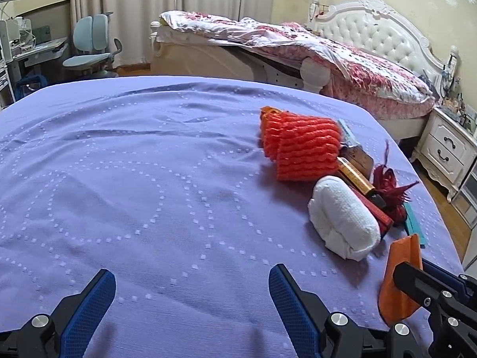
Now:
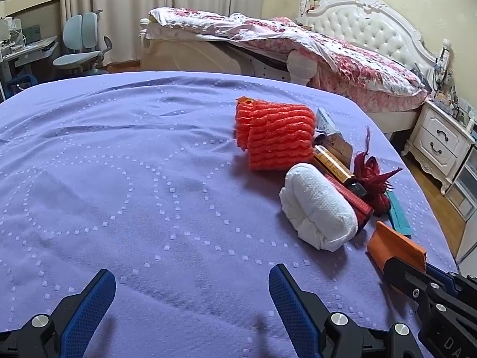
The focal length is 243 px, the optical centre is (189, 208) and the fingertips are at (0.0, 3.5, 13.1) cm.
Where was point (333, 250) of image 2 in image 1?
[358, 260]
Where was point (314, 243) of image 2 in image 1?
[341, 252]
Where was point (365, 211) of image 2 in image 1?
[386, 223]
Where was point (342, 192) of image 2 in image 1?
[365, 204]
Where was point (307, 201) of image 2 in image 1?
[336, 213]
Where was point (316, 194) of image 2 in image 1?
[344, 207]
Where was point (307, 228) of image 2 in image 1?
[334, 239]
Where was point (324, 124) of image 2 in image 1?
[345, 136]
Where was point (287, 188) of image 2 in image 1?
[316, 199]
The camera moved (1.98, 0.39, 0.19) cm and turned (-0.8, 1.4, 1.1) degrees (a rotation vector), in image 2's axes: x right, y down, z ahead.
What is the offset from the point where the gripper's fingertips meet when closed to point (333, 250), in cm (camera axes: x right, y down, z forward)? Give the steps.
In image 1: (358, 260)
Lens distortion: too large to triangulate
Estimated depth ≈ 13.3 cm
Right of the camera ≈ 9.1 cm
Down from the camera ≈ 2.7 cm
From the fingertips = (right, down, depth) − fingertips = (9.1, 2.7, 13.3) − (0.0, 3.5, 13.1) = (9.1, -0.8, 0.2) cm
Between the fingers? no
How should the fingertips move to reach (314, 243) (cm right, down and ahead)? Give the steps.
In image 1: (341, 252)
Lens distortion: too large to triangulate
Estimated depth ≈ 14.3 cm
Right of the camera ≈ 8.2 cm
Down from the camera ≈ 2.3 cm
From the fingertips = (right, down, depth) − fingertips = (8.2, 2.3, 14.3) − (0.0, 3.5, 13.1) = (8.2, -1.2, 1.2) cm
Between the fingers? no
